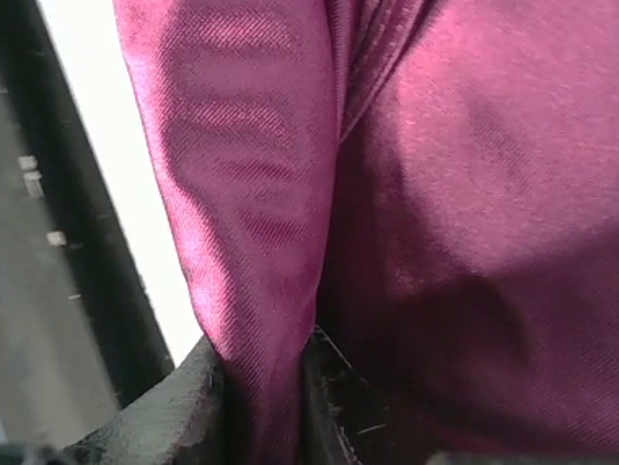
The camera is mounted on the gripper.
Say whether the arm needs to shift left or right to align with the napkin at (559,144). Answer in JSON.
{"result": "right"}
